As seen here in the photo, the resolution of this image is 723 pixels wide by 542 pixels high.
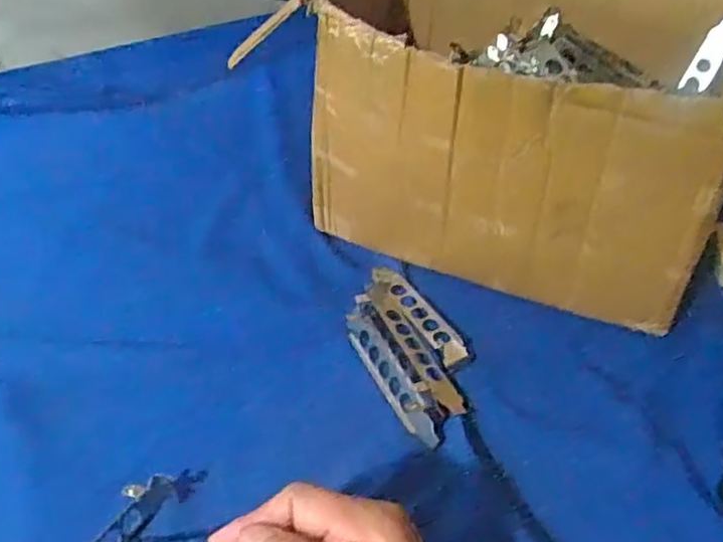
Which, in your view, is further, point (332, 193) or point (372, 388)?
point (332, 193)

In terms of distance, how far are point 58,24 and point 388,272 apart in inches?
30.08

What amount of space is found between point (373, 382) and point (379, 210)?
131 millimetres

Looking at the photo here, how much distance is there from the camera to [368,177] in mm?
517

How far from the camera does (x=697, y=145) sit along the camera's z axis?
402 mm

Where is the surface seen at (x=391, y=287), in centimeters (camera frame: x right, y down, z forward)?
(2.4, 1.2, 54.7)

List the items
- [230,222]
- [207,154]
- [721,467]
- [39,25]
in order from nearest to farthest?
[721,467] → [230,222] → [207,154] → [39,25]

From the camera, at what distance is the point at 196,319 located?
0.53m

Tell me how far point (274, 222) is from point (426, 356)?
0.612 ft

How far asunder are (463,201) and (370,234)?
0.10 m

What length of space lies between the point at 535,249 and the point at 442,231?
0.07 m

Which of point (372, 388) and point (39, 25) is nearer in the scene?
point (372, 388)

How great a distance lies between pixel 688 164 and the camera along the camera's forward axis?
0.41m

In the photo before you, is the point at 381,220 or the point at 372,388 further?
the point at 381,220

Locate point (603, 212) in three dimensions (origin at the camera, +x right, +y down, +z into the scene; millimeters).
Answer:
(159, -38, 455)

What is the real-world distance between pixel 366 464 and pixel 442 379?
0.07 metres

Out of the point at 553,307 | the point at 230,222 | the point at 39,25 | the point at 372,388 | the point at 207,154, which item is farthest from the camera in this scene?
the point at 39,25

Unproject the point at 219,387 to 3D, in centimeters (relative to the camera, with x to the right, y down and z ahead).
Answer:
(-9.8, 8.1, 49.6)

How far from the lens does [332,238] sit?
578 mm

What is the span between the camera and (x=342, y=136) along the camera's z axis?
1.658 ft

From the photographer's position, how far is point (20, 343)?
1.704ft

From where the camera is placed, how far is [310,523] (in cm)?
31.7

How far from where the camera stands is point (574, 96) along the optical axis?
0.41 meters
